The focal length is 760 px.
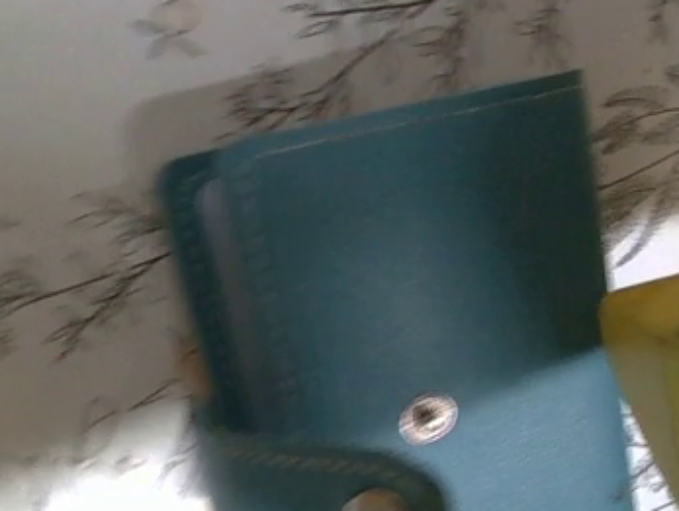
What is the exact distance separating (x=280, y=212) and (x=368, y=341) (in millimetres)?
26

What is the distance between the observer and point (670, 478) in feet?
0.367

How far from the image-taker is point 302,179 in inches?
4.61

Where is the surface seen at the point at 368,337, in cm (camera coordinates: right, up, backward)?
(0.5, -1.3, -12.4)

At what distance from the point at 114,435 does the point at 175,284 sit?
0.028 m

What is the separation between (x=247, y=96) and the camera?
13.3 cm

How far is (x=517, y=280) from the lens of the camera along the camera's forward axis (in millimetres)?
133

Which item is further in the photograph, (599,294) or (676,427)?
(599,294)

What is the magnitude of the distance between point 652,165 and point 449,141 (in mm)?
69

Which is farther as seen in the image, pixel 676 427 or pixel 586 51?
pixel 586 51

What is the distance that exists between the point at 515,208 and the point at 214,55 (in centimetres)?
5.7

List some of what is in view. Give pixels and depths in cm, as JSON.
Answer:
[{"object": "card holder", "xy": [417, 378], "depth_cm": 12.8}, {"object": "metal stud", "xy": [429, 419], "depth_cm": 13.0}]

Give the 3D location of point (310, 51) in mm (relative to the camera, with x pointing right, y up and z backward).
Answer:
(-5, 36, -136)

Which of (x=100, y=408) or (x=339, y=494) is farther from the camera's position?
(x=100, y=408)

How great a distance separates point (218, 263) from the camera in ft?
0.393

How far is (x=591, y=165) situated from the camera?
0.135m

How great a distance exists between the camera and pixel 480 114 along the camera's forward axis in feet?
0.416

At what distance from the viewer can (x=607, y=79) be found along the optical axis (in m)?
0.163
